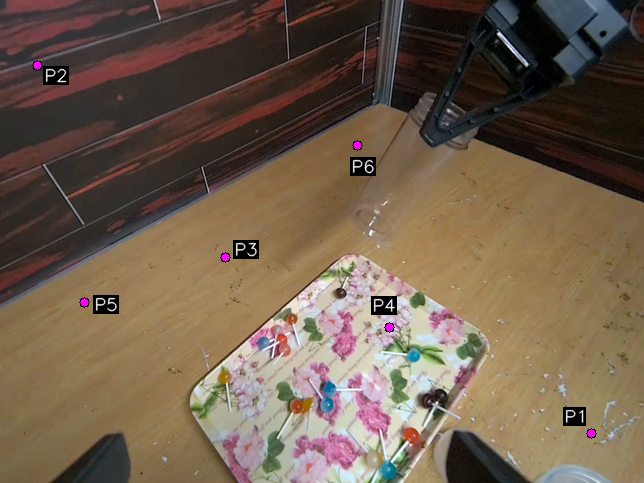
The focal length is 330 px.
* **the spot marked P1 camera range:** 35.1 cm
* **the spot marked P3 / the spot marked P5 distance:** 21.6 cm
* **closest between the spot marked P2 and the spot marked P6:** the spot marked P2
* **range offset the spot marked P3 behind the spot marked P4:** 8.7 cm
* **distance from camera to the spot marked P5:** 44.7 cm
